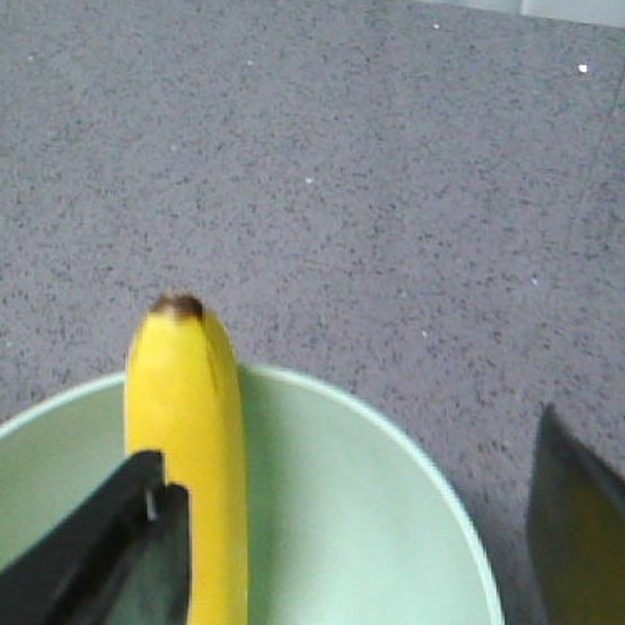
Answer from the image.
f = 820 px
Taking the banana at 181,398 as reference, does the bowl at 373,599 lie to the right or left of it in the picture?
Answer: right
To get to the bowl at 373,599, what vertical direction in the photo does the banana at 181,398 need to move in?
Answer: down
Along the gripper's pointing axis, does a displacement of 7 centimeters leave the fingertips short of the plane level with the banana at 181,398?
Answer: yes
